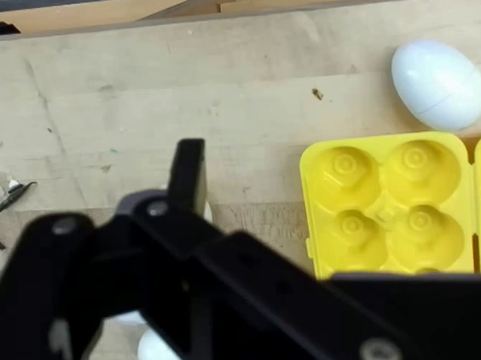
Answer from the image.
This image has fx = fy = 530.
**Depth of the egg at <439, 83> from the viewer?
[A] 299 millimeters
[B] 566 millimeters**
A

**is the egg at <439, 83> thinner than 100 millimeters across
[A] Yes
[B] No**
A

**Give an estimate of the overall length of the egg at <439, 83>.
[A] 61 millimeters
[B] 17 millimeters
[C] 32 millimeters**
A

